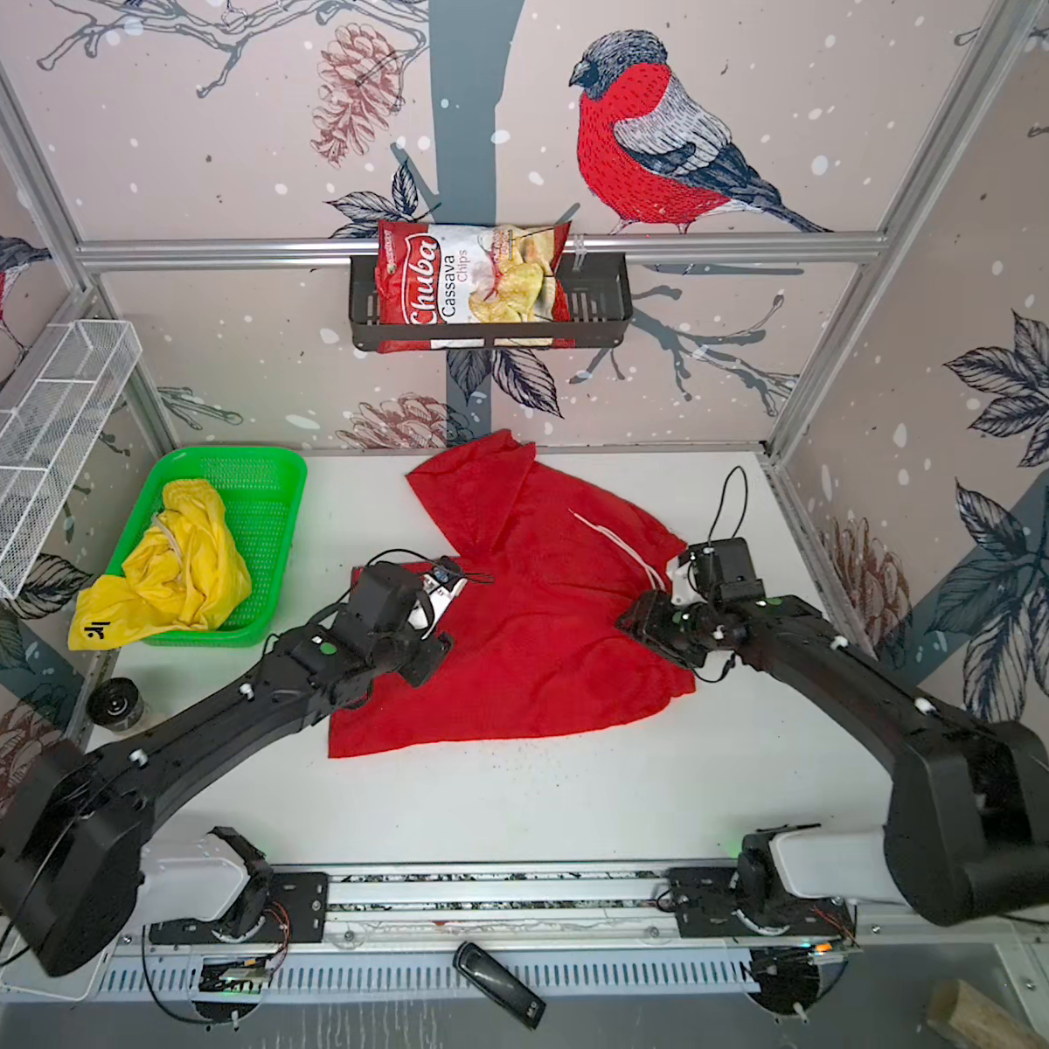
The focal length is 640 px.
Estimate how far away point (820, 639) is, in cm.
57.4
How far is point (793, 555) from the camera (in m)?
1.081
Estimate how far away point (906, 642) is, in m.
0.941
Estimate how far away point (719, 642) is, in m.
0.666
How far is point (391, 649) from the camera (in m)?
0.689
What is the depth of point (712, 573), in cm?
72.3
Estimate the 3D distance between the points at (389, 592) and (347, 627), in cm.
6.0
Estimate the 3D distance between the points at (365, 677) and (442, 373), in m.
0.678
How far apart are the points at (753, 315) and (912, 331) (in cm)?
24.8
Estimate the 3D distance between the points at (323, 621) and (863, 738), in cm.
49.1
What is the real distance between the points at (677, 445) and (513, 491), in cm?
39.3
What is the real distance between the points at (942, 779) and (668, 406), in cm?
87.4
